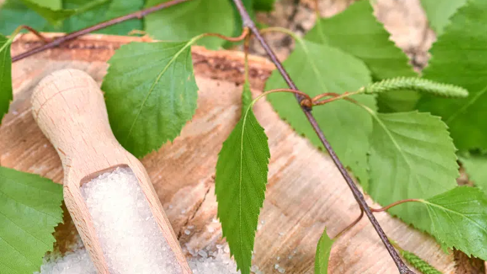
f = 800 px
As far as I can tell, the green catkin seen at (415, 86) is 7.7 in from the camera.
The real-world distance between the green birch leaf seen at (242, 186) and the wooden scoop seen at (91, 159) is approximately 1.6 in.
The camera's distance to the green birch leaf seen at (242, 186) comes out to 7.4 in.
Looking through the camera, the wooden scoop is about 7.9 in away.
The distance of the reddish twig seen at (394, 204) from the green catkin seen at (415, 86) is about 1.2 in.
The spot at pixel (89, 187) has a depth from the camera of 7.9 in.
